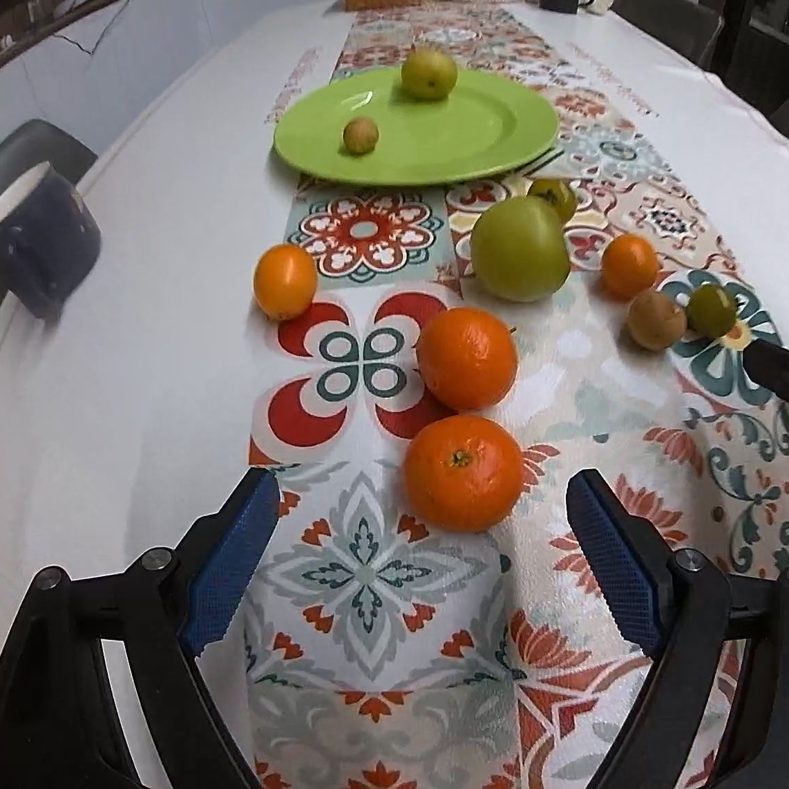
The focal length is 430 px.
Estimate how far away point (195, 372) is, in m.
0.192
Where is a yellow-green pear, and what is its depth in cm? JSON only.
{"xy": [429, 73], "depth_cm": 29.8}
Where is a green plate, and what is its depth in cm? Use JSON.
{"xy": [483, 146], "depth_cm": 27.9}
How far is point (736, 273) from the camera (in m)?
0.215
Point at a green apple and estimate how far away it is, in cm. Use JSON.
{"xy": [519, 249], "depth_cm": 17.3}
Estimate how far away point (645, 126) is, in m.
0.321
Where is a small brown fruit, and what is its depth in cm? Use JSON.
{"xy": [360, 135], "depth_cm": 26.3}
